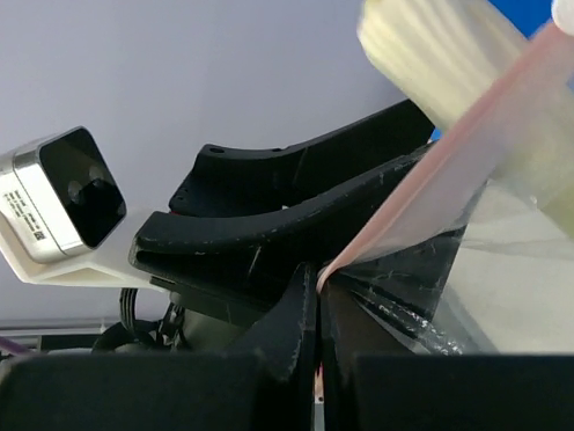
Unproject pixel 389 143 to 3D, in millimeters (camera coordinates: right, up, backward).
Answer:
(49, 35, -213)

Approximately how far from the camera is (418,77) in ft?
0.506

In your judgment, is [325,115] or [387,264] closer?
[387,264]

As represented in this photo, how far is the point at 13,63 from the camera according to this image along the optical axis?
1.757 feet

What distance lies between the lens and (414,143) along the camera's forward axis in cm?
21.2

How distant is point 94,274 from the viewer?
183 mm

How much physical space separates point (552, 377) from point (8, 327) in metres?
0.895

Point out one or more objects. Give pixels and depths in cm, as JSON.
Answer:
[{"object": "pink zipper", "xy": [458, 151], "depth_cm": 13.9}]

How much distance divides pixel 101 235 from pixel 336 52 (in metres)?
0.502

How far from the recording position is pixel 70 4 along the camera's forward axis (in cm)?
51.3

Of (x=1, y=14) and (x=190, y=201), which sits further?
(x=1, y=14)

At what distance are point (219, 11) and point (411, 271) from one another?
1.607 ft

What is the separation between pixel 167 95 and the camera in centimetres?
59.3

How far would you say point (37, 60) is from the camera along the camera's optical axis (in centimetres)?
53.9

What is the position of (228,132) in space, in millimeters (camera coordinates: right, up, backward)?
(-81, 116, -643)

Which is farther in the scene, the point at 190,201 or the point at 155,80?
the point at 155,80

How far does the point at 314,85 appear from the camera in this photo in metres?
0.632
